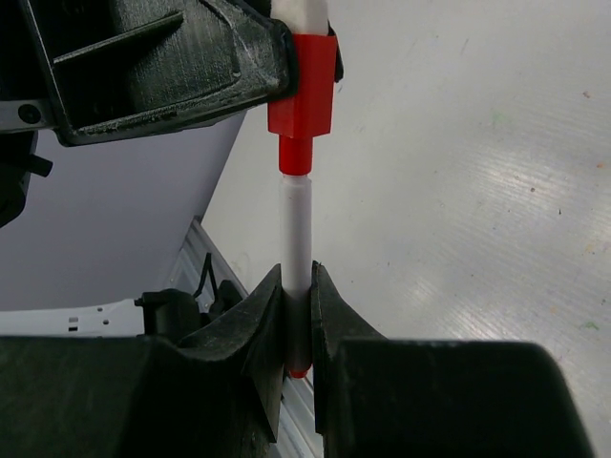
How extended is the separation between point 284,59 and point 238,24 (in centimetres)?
1.5

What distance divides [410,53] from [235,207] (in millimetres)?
358

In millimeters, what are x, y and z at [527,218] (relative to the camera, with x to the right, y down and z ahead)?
(164, -7, 285)

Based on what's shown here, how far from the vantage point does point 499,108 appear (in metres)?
0.32

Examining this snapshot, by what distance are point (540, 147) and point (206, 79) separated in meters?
0.28

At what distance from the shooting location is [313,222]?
470 millimetres

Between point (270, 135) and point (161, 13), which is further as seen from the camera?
point (270, 135)

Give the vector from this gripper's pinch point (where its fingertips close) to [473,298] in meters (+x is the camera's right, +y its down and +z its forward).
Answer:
(0.135, 0.039, 0.154)

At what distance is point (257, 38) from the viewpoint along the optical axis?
0.09 metres

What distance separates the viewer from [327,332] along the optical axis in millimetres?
80

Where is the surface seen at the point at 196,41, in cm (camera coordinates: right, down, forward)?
(-3.0, -4.8, 9.6)

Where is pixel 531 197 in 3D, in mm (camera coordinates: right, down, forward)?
(167, -23, 285)

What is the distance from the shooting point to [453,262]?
12.68 inches

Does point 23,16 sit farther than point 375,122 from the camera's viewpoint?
No

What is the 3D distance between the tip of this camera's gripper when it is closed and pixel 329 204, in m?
0.31

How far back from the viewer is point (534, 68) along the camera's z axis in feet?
0.99

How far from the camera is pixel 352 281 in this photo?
15.90 inches

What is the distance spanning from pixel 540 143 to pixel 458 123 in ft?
0.25

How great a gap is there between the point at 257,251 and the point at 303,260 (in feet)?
1.47

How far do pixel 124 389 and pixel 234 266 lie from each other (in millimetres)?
573

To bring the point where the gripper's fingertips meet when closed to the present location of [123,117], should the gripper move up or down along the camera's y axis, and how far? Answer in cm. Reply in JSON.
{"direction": "up", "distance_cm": 5.2}

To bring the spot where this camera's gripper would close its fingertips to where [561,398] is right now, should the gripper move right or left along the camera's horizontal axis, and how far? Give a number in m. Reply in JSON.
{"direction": "right", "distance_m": 0.026}

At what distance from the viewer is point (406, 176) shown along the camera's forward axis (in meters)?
0.38

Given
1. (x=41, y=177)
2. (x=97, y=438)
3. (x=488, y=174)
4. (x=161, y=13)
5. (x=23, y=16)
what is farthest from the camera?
(x=41, y=177)

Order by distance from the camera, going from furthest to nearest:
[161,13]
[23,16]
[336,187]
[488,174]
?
[336,187] > [488,174] > [23,16] > [161,13]

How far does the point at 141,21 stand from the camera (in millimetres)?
107

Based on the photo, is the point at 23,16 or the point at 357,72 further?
the point at 357,72
